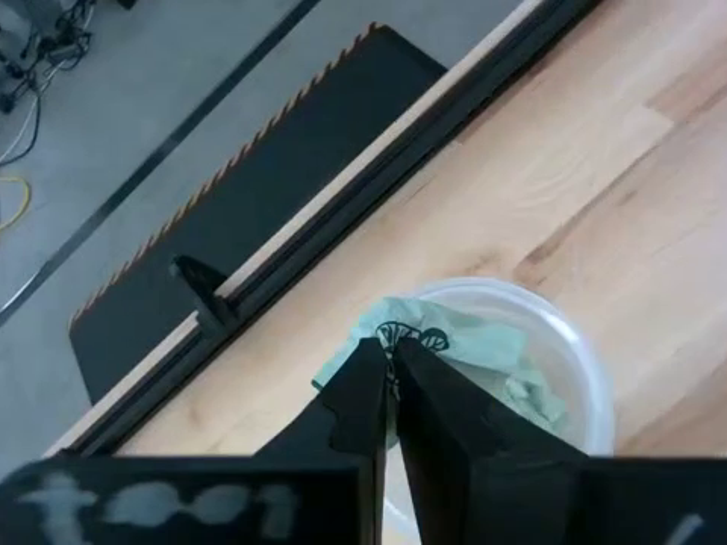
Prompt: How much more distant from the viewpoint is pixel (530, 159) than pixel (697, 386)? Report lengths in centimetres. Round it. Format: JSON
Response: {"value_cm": 7}

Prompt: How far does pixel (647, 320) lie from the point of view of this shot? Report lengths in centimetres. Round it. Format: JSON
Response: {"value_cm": 26}

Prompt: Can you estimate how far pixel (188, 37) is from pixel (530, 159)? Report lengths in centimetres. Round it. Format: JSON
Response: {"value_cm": 202}

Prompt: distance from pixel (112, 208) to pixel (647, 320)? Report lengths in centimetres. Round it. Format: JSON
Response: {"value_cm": 189}

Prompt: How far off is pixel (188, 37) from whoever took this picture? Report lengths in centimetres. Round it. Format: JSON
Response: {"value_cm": 195}

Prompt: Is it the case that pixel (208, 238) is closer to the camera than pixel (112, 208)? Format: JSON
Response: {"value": true}

